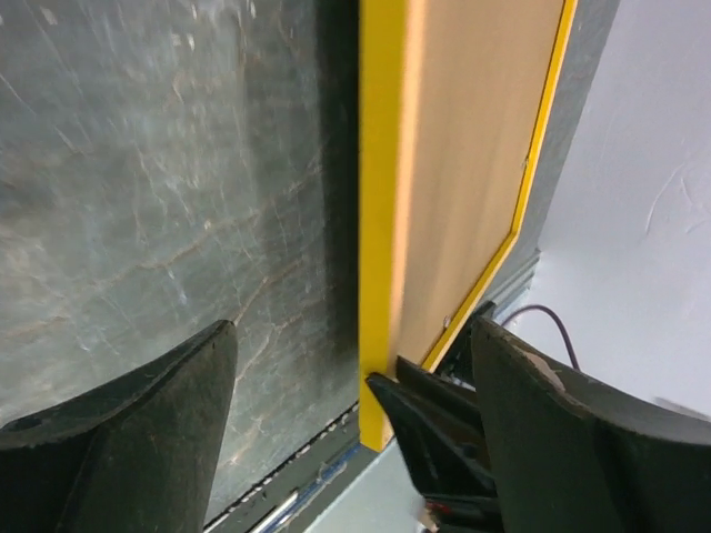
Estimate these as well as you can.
How far back from the lens is pixel (220, 203)? No need to be exact. Reply in plain English.
Close to 21 cm.
So how far away from us is pixel (676, 82) in this picture? No need to be exact. Reply in plain English.
62 cm or so.
Estimate depth: pixel (192, 373). No need to be exact. Reply in plain English.
I'd say 11 cm.
